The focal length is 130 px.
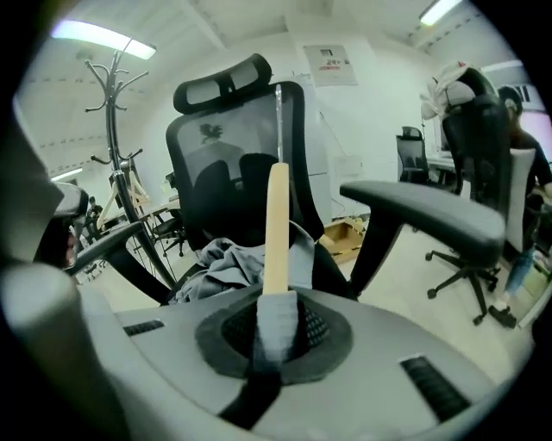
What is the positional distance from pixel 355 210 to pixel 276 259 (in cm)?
155.7

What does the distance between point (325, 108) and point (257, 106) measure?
1.114 metres

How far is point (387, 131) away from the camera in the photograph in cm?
100.1

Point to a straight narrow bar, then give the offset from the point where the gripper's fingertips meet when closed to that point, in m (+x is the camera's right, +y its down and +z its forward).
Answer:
[276, 225], offset (0.006, -0.048, -0.016)

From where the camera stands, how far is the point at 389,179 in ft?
3.904

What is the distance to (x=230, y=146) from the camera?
1.211 feet

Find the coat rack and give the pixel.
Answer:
[110,96]

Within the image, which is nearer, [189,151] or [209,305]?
[209,305]

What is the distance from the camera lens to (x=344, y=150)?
115.4 centimetres

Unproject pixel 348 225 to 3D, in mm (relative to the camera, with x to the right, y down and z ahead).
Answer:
(629, 60, 1083)

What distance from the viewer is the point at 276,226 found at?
0.090 metres

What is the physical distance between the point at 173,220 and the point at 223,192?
1660mm

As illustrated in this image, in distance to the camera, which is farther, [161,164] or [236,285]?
[161,164]

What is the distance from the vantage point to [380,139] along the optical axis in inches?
41.26

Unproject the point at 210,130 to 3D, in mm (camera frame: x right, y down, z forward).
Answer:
(-234, -302, 367)

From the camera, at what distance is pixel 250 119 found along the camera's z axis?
356 millimetres

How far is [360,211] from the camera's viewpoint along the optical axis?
4.441 ft

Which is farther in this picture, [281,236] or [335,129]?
[335,129]

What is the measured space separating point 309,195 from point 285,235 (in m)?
0.298
